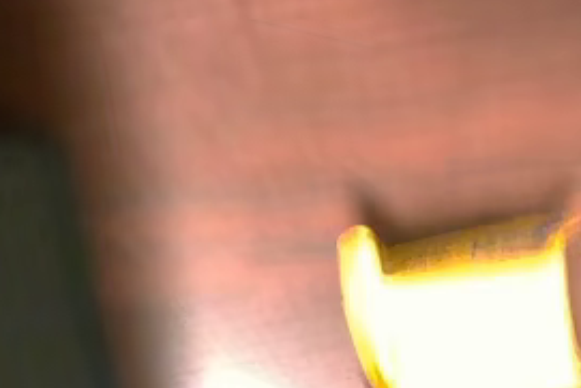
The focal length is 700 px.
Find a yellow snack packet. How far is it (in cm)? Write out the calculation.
Location: (453, 299)
Endpoints: (350, 330), (568, 309)
Span in pixels = sqrt((568 - 350)**2 + (330 - 309)**2) = 219 px
True span ~ 6.8 cm
Distance = focal length * true span / span in pixels = 700 * 6.8 / 219 = 21.7 cm
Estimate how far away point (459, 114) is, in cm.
21.2
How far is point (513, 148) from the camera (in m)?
0.216
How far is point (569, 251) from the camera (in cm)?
22.3
